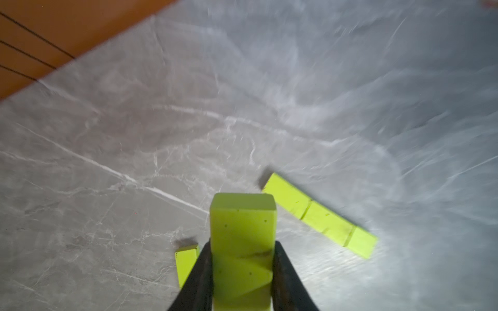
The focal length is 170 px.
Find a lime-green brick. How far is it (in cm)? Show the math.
Position in the image: (362, 242)
Edge pixels: (356, 253), (367, 232)
Apparent size = sqrt((367 - 356)^2 + (253 - 232)^2) = 24 px
Real size: about 2.9 cm
Distance = focal length * real size / apparent size = 170 * 2.9 / 24 = 20.5 cm
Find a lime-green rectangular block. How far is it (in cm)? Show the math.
Position in the image: (242, 216)
Edge pixels: (211, 251), (274, 252)
Apparent size = sqrt((274 - 211)^2 + (252 - 251)^2) = 63 px
Real size: about 3.0 cm
Distance = focal length * real size / apparent size = 170 * 3.0 / 63 = 8.1 cm
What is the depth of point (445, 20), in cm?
24.6
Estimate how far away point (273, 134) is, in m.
0.252
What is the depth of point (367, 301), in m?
0.228
